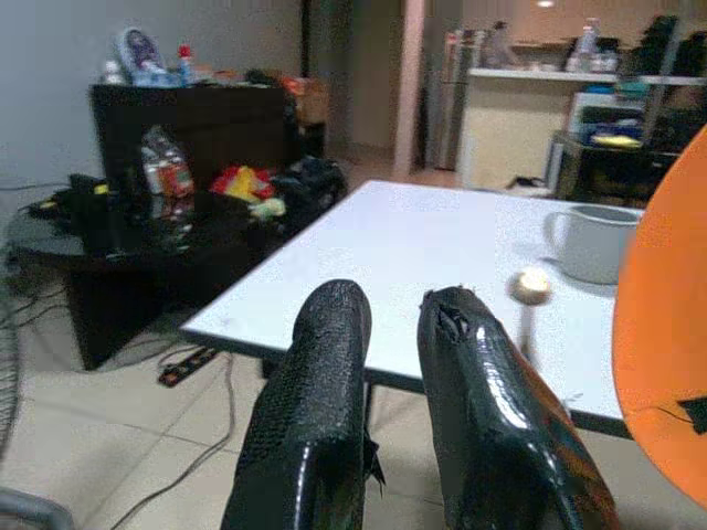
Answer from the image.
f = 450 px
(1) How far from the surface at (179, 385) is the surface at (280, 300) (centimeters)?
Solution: I'd say 81.7 centimeters.
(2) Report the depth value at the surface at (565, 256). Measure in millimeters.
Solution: Maybe 495 millimeters.
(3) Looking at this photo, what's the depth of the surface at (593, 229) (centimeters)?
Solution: Close to 47.0 centimeters.
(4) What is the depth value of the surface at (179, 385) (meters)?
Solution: Somewhere near 1.138 meters.
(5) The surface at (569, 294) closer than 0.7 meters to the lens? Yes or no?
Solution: Yes.
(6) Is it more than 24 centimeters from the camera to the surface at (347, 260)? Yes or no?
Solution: Yes.
